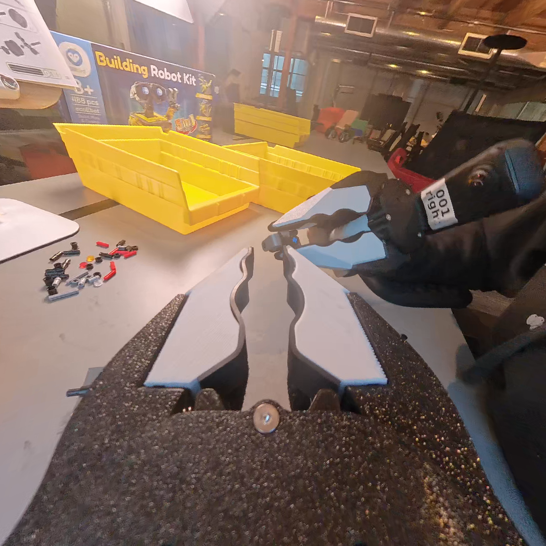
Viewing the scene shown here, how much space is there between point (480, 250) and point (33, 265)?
1.826ft

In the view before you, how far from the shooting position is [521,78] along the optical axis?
428.7 centimetres

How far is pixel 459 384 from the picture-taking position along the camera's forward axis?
0.791 feet

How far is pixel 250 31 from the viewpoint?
8.591 ft

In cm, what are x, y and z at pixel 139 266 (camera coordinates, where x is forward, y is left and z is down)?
(29.6, 17.2, -0.8)

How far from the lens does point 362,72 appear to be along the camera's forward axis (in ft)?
16.048

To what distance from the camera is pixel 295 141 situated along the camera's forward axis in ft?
2.997

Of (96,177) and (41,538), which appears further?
(96,177)

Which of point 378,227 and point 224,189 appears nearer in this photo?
point 378,227

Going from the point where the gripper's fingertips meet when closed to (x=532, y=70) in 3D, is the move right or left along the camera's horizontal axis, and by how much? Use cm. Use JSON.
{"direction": "right", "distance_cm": 473.3}

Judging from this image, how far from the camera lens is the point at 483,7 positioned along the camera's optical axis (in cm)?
410.4

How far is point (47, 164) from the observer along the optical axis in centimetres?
172.2

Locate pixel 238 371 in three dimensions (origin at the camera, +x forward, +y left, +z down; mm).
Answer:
(75, 11, 32)

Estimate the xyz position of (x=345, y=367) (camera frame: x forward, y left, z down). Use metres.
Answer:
(0.068, -0.022, 0.028)

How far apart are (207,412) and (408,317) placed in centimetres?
33.0

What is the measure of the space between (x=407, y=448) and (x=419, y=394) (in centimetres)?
1.8

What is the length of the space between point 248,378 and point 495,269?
34.8 cm

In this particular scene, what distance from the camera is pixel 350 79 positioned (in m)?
4.967

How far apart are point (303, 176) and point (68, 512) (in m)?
0.481

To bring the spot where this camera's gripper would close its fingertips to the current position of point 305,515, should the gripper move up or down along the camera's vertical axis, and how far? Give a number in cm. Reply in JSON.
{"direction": "down", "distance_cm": 5.6}

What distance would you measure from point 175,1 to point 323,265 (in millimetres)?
715

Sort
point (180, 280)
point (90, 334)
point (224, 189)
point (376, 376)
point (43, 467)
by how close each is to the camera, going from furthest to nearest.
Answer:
point (224, 189) → point (180, 280) → point (90, 334) → point (43, 467) → point (376, 376)

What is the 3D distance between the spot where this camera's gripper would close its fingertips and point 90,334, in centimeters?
19.0

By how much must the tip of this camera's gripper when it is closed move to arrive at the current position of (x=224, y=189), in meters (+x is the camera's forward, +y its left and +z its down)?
(0.366, 0.109, -0.175)

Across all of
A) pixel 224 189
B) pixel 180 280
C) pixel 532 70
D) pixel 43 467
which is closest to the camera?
pixel 43 467

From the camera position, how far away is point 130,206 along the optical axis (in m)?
0.407
